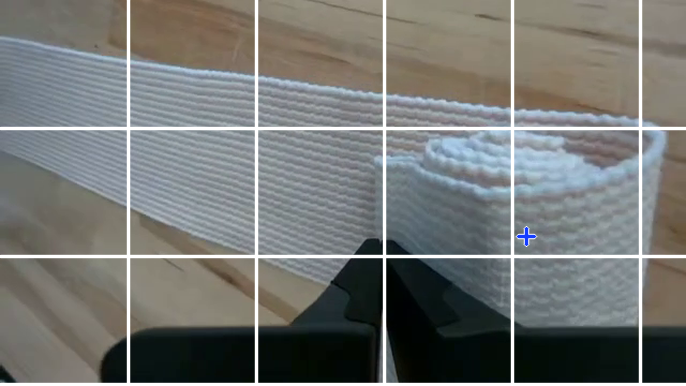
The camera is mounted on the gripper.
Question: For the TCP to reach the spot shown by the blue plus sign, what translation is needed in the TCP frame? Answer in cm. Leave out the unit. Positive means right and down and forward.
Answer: (3.3, -1.6, -1.9)

